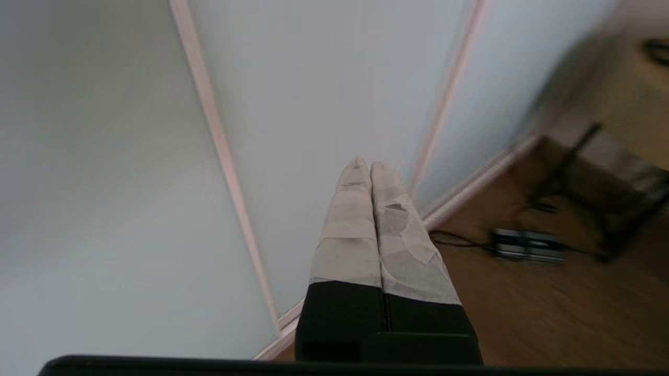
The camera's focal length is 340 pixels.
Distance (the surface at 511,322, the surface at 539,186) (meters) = 0.7
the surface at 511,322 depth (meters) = 1.1
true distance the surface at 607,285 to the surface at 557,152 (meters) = 0.7
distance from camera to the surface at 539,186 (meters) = 1.5
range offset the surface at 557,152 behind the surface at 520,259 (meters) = 0.4
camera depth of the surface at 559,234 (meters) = 1.3
